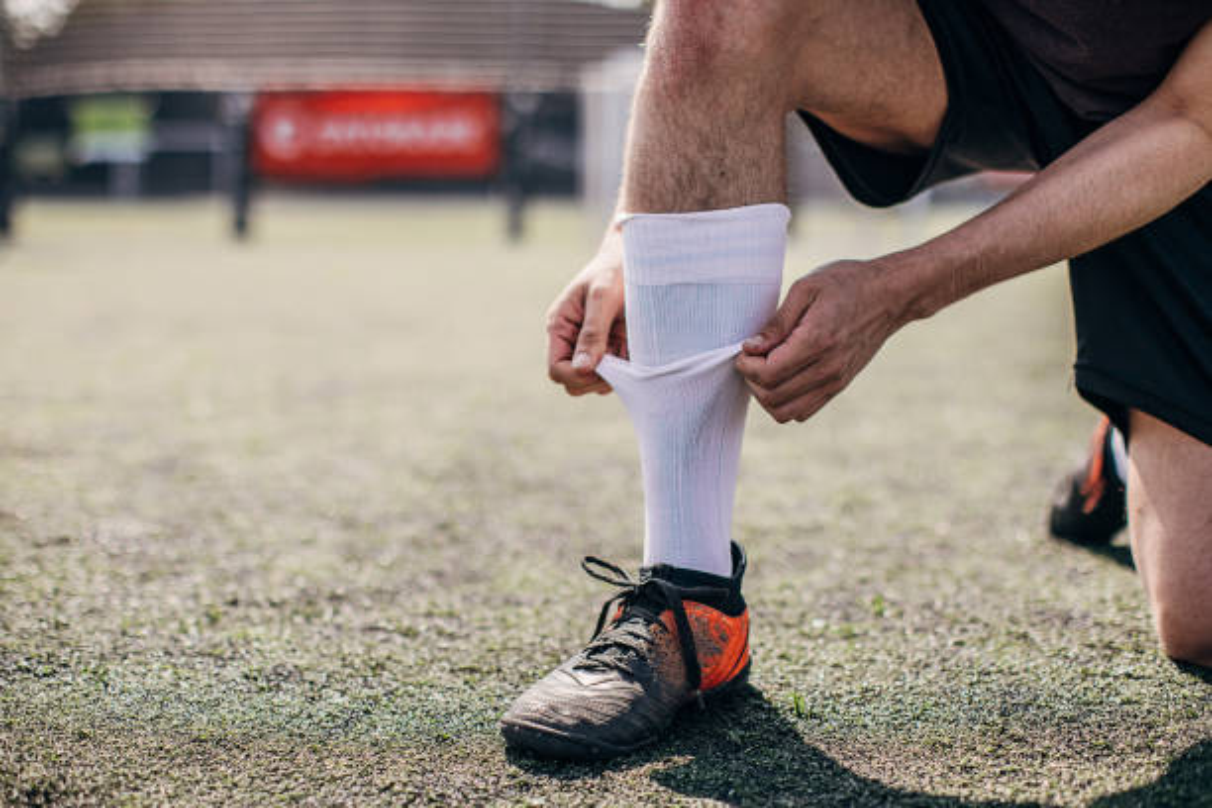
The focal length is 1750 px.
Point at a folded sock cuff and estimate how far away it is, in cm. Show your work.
Position in the image: (706, 246)
Opposite edges: (624, 252), (785, 240)
Apparent span = √((785 − 624)² + (252 − 240)²) = 161 px
Real span ≈ 12.2 cm
Distance from the camera = focal length × real span ÷ apparent span = 1750 × 12.2 ÷ 161 = 132.6 cm
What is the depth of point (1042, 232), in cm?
129.9
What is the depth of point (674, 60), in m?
1.327
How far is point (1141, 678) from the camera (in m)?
1.418
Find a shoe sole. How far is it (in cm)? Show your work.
Position in the image: (593, 745)
Opposite edges: (505, 745), (747, 680)
Apparent span = √((747 − 505)² + (745 − 680)²) = 251 px
Real span ≈ 18.0 cm
Distance from the camera = focal length × real span ÷ apparent span = 1750 × 18.0 ÷ 251 = 125.5 cm
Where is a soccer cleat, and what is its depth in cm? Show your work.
Position in the image: (638, 664)
Opposite edges: (523, 749), (743, 575)
Apparent span = √((743 − 523)² + (749 − 575)²) = 280 px
Real span ≈ 21.3 cm
Distance from the camera = focal length × real span ÷ apparent span = 1750 × 21.3 ÷ 280 = 133.1 cm
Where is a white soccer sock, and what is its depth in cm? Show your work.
Position in the image: (694, 367)
Opposite edges: (678, 565), (706, 212)
Apparent span = √((706 − 678)² + (565 − 212)²) = 354 px
Real span ≈ 27.1 cm
Distance from the camera = focal length × real span ÷ apparent span = 1750 × 27.1 ÷ 354 = 134.0 cm
